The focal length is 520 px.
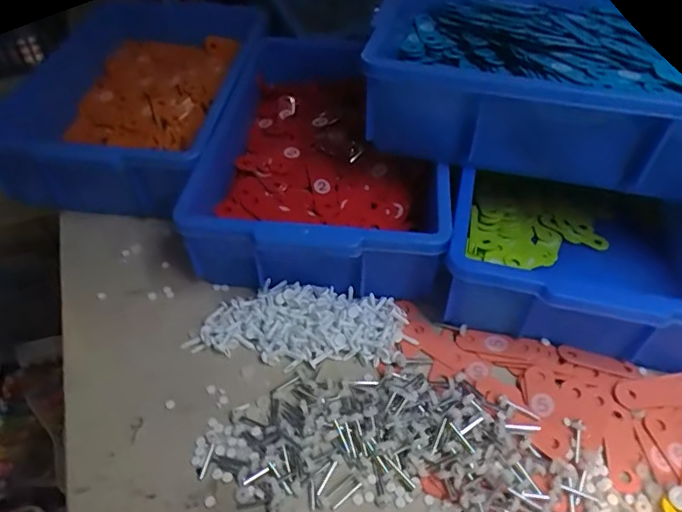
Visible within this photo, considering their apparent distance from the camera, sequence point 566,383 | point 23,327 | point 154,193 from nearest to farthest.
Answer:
point 566,383, point 154,193, point 23,327

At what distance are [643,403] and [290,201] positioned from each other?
0.362m

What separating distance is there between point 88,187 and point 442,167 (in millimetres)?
345

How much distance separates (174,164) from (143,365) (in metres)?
0.184

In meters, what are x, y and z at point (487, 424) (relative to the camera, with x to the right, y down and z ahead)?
(0.114, 0.131, 0.401)

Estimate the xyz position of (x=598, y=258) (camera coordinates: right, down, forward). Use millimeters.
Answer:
(265, 2, 533)

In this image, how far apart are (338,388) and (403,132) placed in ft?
0.778

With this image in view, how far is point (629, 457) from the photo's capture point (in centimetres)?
39.7

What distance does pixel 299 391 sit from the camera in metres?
0.436

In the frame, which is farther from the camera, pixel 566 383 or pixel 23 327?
pixel 23 327

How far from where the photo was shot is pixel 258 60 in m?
0.643

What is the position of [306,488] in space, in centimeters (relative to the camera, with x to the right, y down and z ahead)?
(-2.5, 17.3, 38.5)

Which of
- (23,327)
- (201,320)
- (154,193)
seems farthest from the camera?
(23,327)

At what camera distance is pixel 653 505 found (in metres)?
0.376

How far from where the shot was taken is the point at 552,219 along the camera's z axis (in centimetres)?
56.7

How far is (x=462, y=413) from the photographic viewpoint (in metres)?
0.407

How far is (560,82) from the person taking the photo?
44.5cm

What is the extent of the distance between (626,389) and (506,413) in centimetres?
10.8

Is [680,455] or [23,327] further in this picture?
[23,327]

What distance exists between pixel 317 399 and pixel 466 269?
161 millimetres

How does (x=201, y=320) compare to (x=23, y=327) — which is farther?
(x=23, y=327)

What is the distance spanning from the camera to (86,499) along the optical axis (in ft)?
1.243

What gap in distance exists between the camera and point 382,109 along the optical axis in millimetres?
464
